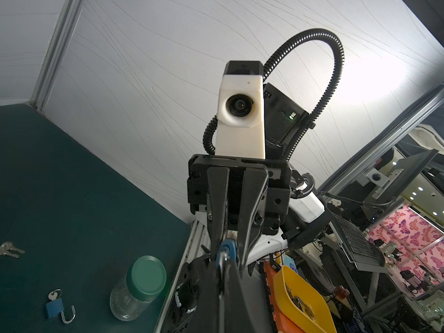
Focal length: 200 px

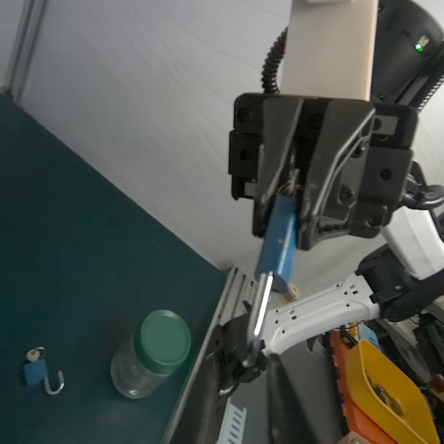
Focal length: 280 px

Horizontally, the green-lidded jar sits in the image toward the left.
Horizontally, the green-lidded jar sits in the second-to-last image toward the left.
